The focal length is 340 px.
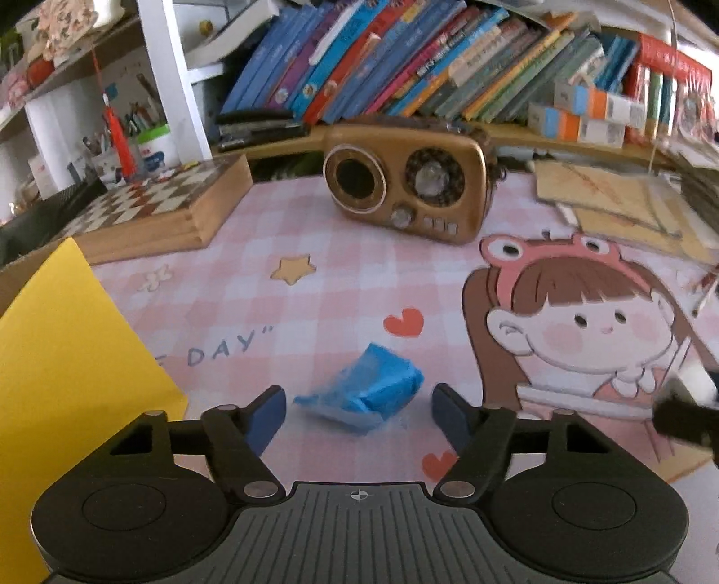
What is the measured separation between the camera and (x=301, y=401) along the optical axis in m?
0.152

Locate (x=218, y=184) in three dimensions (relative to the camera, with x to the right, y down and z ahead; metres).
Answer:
(-0.148, -0.130, 0.309)

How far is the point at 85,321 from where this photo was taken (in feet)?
0.327

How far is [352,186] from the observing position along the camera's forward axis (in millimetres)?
260

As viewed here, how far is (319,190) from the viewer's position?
1.140 ft

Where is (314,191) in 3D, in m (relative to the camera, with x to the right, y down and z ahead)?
(-0.051, -0.130, 0.349)

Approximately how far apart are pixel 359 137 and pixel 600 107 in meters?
0.349

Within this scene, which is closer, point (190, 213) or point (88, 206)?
point (190, 213)

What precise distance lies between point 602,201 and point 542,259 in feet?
0.493

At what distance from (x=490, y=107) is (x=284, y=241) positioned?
1.119 ft

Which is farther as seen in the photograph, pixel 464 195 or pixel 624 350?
pixel 464 195

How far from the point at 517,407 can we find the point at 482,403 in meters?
0.019

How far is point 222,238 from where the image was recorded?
11.95 inches

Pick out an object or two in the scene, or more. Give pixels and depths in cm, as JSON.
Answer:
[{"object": "crumpled blue packet", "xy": [373, 389], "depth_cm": 14.5}, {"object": "gold radio", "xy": [407, 184], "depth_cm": 23.5}, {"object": "chessboard box", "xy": [153, 207], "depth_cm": 28.3}]

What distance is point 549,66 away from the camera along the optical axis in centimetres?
31.3

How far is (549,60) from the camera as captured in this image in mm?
307

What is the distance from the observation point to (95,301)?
105 millimetres

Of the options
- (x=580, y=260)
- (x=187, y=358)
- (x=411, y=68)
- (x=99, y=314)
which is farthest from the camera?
(x=411, y=68)
